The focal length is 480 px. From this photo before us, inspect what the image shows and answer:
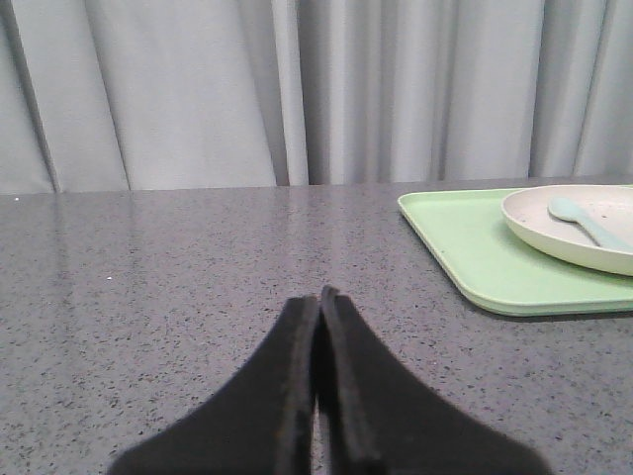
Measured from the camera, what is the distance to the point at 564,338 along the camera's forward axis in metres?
0.297

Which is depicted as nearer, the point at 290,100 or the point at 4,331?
the point at 4,331

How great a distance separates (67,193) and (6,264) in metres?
0.242

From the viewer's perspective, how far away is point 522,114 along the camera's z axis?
25.91 inches

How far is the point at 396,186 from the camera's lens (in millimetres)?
646

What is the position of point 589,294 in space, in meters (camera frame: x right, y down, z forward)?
(0.192, 0.056, 0.345)

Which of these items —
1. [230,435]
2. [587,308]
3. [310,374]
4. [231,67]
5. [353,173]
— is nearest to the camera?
[230,435]

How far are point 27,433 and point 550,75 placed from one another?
2.239ft

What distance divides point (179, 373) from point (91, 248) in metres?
0.235

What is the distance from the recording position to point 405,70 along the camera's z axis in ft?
2.048

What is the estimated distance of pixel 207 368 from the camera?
27.5cm

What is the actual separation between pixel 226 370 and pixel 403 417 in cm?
22.3

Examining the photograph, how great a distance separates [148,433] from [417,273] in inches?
9.04

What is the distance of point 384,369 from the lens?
0.082 metres

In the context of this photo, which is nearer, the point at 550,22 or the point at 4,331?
the point at 4,331

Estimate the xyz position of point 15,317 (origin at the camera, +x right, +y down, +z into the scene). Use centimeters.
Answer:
(-20.9, 7.0, 33.8)

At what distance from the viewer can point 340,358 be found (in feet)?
0.285

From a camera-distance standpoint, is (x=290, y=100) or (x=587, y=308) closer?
(x=587, y=308)

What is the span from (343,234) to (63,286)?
24.7 centimetres

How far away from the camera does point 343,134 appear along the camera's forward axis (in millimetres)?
640

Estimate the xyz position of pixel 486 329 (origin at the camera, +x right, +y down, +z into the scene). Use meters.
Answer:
(0.107, 0.072, 0.309)

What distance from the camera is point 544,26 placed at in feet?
2.075

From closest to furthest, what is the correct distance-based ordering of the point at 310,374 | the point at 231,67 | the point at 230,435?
1. the point at 230,435
2. the point at 310,374
3. the point at 231,67
